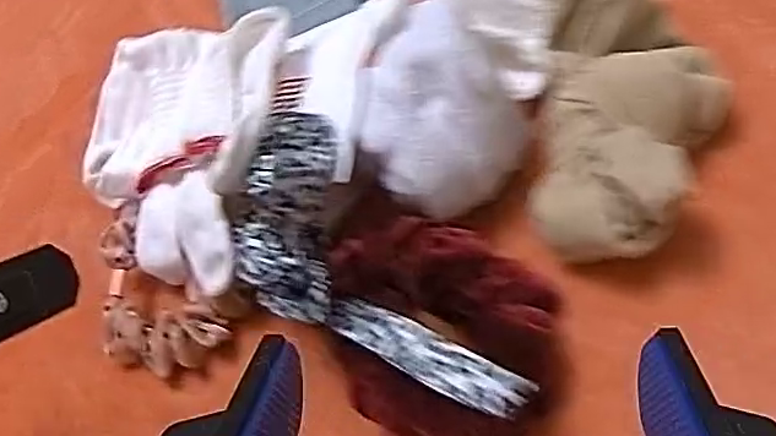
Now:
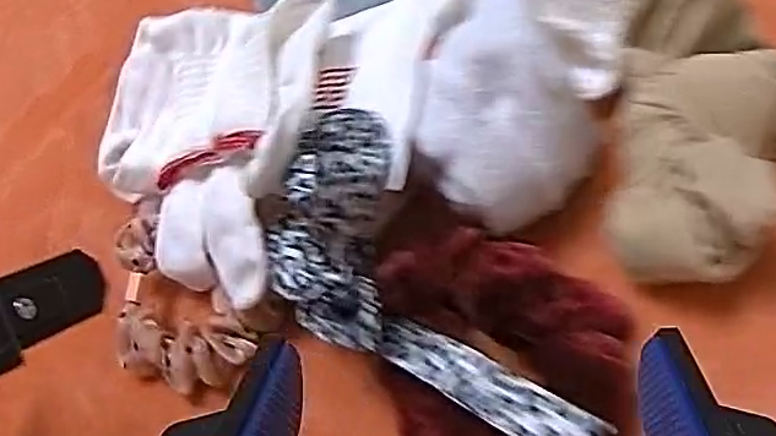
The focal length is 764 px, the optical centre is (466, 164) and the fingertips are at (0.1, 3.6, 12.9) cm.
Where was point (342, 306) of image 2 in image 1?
[297, 287]
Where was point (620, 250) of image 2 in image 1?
[545, 231]
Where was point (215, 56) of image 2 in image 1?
[186, 72]
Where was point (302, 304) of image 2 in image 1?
[263, 287]
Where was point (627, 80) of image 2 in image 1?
[553, 80]
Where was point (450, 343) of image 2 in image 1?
[391, 315]
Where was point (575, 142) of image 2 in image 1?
[506, 138]
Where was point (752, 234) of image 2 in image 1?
[659, 212]
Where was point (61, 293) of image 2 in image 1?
[32, 286]
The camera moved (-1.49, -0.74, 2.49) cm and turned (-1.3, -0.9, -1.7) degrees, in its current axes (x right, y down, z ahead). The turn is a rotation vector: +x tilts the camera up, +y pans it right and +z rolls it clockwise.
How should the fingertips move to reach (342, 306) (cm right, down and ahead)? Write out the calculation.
In image 1: (297, 287)
Lens distortion: small
Without the rotation = (297, 287) rotated by (1.3, 0.9, 1.7) degrees = (307, 264)
Shift in y = 264 - 306 = -42 px
Pixels from centre = 264 - 164 = 100 px
Depth = (focal length * move down - pixels from centre * move ahead) / shift = (764 * (-0.74) - 100 * 2.49) / (-42) = (-565.36 - 249) / (-42) = -814.36 / (-42) = 19.4 cm
Right of the camera = (x - centre x) * depth / focal length = (342 - 466) * 19.4 / 764 = -3.1 cm
Down from the camera = (y - centre y) * depth / focal length = (306 - 164) * 19.4 / 764 = 3.6 cm
Offset = (right, down, depth) - fingertips = (-3.1, 3.6, 19.4) - (0.1, 3.6, 12.9) = (-3.2, 0.0, 6.5) cm
Would the fingertips close on that exact spot? no
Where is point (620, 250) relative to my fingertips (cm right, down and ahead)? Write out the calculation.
In image 1: (545, 231)
Lens distortion: small
Without the rotation = (545, 231) rotated by (1.3, 0.9, 1.7) degrees = (555, 216)
Shift in x = 555 - 620 = -65 px
Pixels from centre = 555 - 466 = 89 px
Depth = (focal length * move right - pixels from centre * move ahead) / shift = (764 * (-1.49) - 89 * 2.49) / (-65) = (-1138.36 - 221.61) / (-65) = -1359.97 / (-65) = 20.9 cm
Right of the camera = (x - centre x) * depth / focal length = (620 - 466) * 20.9 / 764 = 4.2 cm
Down from the camera = (y - centre y) * depth / focal length = (250 - 164) * 20.9 / 764 = 2.4 cm
Offset = (right, down, depth) - fingertips = (4.2, 2.4, 20.9) - (0.1, 3.6, 12.9) = (4.1, -1.2, 8.0) cm
Would the fingertips close on that exact spot? no
